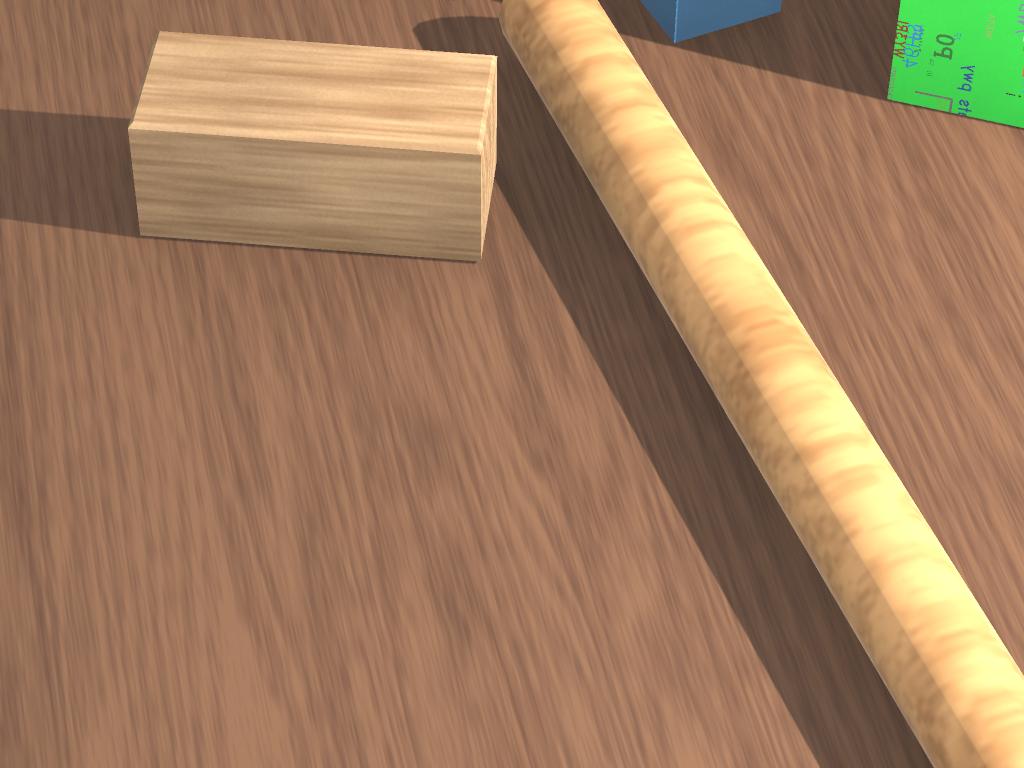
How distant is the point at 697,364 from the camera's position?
649 mm

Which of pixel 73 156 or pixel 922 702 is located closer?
pixel 922 702

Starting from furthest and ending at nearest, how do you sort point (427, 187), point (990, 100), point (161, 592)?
point (990, 100), point (427, 187), point (161, 592)

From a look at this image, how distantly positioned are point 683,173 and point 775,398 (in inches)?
2.88

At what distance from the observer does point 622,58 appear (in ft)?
2.295

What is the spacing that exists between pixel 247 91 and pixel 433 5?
0.314 feet

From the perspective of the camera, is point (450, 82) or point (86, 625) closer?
point (86, 625)

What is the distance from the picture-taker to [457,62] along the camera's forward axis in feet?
2.228

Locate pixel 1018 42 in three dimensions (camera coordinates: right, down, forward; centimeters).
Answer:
(12.5, -8.4, 70.0)

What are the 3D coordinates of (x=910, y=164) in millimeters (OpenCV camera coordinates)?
(99, -55, 709)

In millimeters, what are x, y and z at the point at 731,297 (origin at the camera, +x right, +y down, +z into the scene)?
(49, -19, 640)

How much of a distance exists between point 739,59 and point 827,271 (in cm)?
8.1

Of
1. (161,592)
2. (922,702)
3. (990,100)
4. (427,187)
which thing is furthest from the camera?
(990,100)

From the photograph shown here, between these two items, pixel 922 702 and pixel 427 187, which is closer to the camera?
pixel 922 702

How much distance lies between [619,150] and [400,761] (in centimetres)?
17.0

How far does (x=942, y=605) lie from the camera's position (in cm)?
57.8

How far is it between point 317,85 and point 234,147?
2.6cm

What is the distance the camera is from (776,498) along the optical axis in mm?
621

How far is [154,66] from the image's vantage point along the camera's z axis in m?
0.677

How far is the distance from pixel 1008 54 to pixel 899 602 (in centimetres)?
18.1

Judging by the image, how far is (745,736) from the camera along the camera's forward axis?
587mm

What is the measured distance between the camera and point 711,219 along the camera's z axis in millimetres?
657

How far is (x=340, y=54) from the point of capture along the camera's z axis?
681 millimetres
